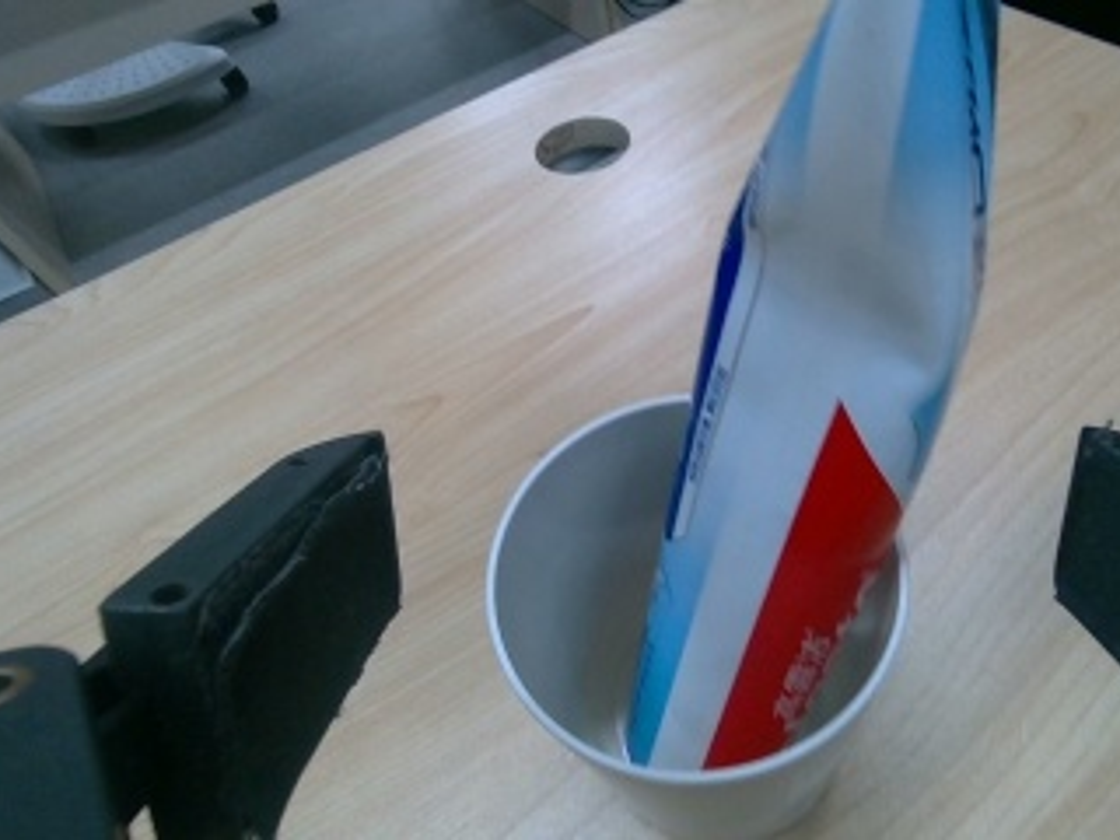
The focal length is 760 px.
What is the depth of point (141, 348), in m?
0.34
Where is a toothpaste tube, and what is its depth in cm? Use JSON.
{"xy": [852, 260], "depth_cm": 10.3}
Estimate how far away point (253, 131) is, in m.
1.65
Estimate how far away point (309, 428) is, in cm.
29.6
